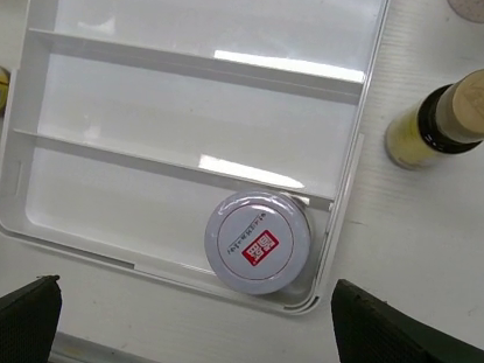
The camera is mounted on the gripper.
* **fingertip-to-tray seen at (190, 104) lateral offset:** 1.4 cm to the left
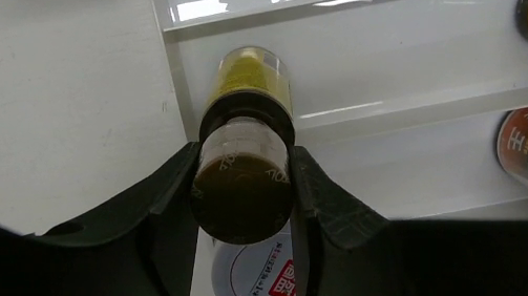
* **fingertip-to-tiny yellow bottle seen at (251, 78) lateral offset:** 0.1 cm to the right
